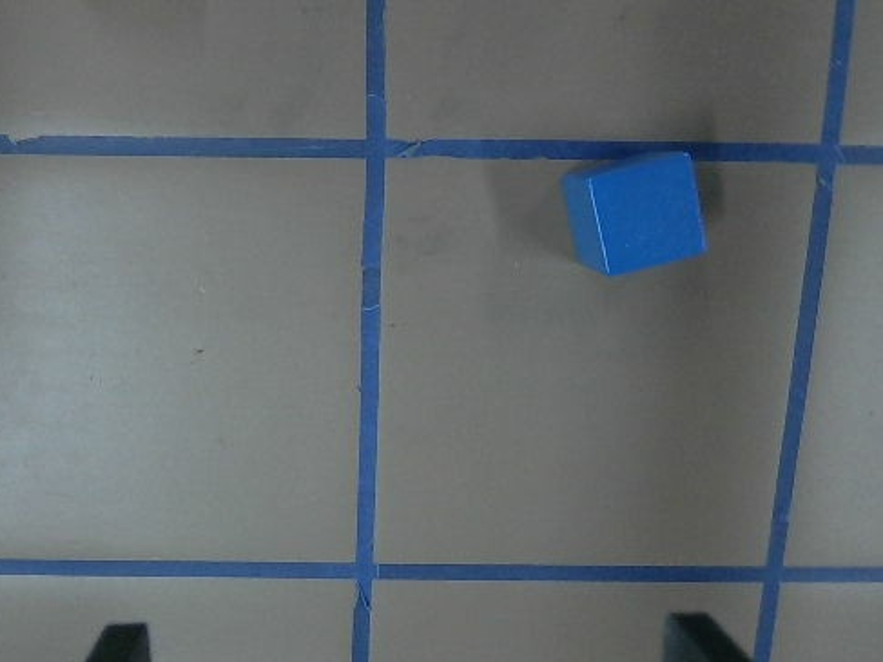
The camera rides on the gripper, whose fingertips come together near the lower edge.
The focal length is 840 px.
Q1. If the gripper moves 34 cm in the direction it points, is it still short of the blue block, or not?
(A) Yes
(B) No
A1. B

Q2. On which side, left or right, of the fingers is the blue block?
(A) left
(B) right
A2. B

